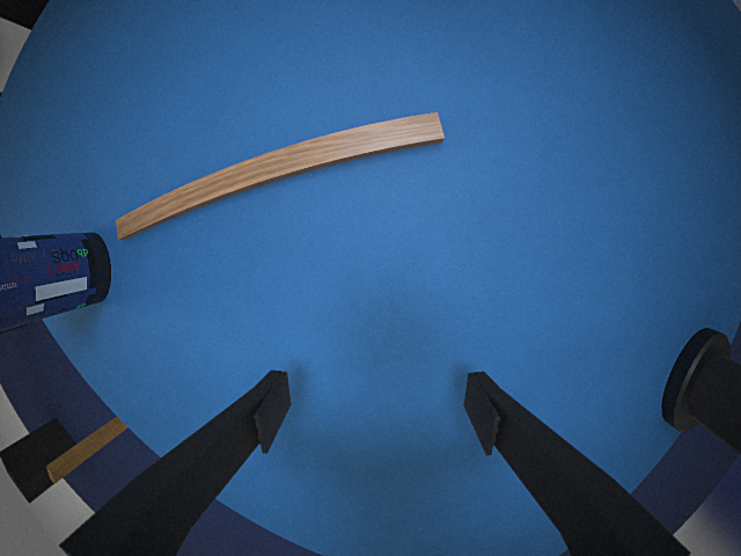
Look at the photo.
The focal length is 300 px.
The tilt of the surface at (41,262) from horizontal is 90°.
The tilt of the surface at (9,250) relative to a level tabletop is 90°.
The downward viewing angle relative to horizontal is 81°.
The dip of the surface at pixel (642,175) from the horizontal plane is 0°.
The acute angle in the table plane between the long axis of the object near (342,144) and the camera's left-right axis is 12°.
